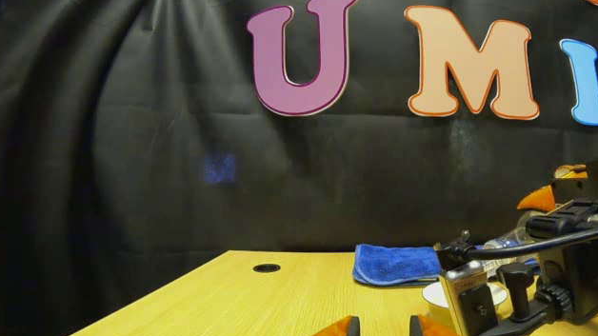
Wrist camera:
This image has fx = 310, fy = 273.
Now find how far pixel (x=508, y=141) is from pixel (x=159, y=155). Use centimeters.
Approximately 80 centimeters.
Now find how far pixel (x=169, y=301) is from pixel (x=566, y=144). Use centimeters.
Approximately 89 centimeters.
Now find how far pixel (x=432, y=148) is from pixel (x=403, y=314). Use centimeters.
Approximately 42 centimeters.
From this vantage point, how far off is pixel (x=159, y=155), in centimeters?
Approximately 67 centimeters.
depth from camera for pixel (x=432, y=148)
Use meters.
Approximately 0.60 meters.
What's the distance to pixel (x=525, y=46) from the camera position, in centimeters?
Approximately 54 centimeters.
